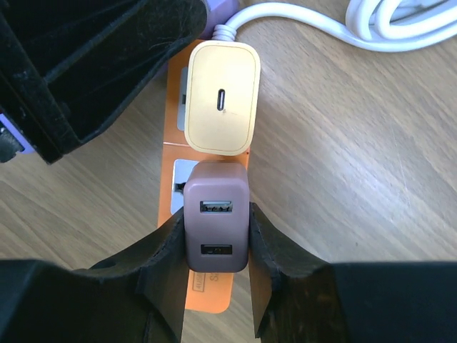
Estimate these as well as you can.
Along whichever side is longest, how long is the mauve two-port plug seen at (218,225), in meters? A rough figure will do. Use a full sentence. A ruler laid along the mauve two-port plug seen at (218,225) would read about 0.05 m.
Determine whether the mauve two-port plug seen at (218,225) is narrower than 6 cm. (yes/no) Yes
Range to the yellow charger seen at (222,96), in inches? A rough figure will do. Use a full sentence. The yellow charger seen at (222,96) sits 4 in from the camera.
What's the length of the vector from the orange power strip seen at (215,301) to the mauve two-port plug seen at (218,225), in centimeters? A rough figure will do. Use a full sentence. The vector from the orange power strip seen at (215,301) to the mauve two-port plug seen at (218,225) has a length of 7 cm.
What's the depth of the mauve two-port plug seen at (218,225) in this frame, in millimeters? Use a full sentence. The mauve two-port plug seen at (218,225) lies at roughly 117 mm from the camera.
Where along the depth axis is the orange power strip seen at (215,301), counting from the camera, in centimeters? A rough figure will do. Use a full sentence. Seen from the camera, the orange power strip seen at (215,301) lies at a depth of 16 cm.
